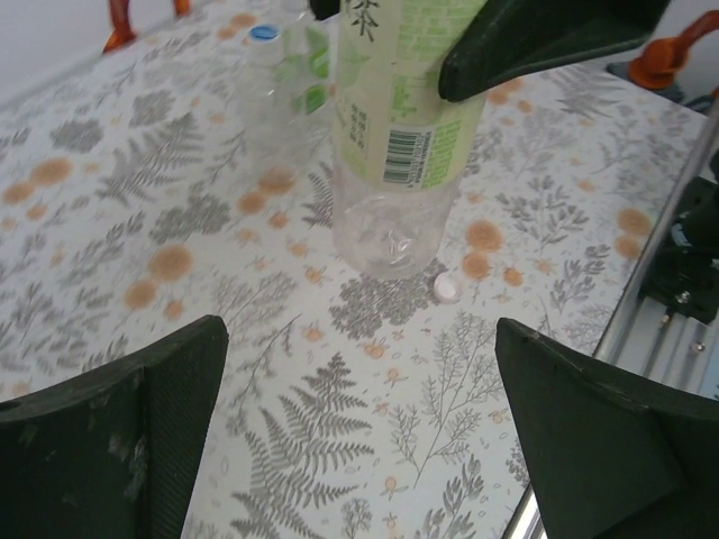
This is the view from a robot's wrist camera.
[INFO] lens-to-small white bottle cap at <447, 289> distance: 436 mm
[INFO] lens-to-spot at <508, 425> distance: 374 mm
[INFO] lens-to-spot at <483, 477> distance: 351 mm
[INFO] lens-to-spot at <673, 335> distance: 427 mm
